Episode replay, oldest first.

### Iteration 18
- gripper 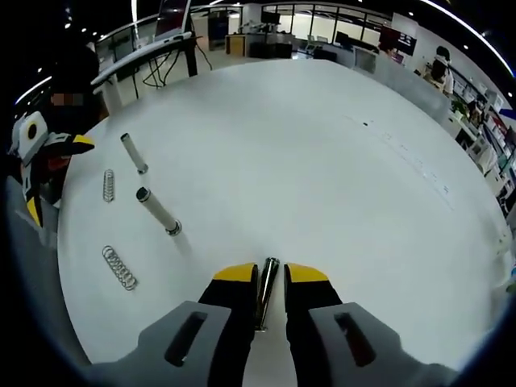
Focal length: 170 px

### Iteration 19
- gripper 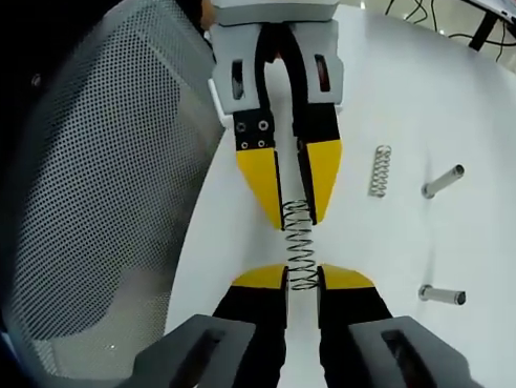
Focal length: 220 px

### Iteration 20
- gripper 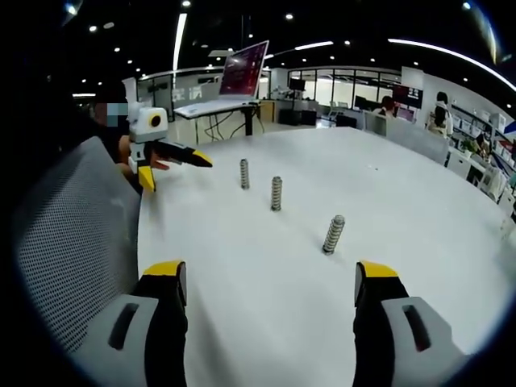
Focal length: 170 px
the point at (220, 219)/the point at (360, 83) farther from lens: point at (360, 83)
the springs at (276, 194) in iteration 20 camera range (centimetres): 26.6
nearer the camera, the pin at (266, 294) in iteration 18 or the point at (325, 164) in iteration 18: pin at (266, 294) in iteration 18
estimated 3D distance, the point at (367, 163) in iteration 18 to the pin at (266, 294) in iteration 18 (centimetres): 21.3
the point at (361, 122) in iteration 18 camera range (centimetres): 28.6
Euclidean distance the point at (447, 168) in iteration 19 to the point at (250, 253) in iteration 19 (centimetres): 22.9
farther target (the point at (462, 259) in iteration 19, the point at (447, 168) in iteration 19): point at (447, 168) in iteration 19
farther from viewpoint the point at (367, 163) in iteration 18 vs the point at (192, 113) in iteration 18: point at (192, 113) in iteration 18
